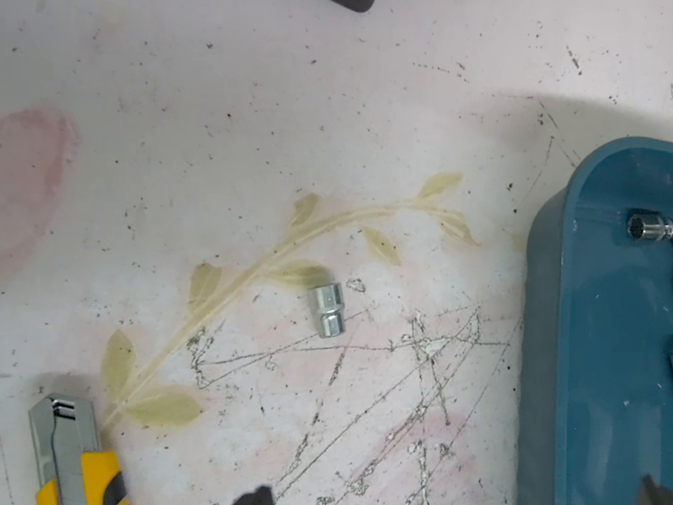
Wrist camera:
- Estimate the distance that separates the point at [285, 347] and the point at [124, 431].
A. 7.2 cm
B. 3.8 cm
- A
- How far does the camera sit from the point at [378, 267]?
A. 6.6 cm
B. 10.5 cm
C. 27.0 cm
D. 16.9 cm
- C
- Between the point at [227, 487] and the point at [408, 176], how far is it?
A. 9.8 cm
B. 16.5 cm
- B
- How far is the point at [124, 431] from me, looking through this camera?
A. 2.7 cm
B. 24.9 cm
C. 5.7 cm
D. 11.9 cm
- B
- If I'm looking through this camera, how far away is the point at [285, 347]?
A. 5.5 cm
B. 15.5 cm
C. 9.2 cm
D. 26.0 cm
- D
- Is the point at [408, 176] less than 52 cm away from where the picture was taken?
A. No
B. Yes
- B
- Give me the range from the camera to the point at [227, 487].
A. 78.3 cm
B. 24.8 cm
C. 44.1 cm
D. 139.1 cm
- B
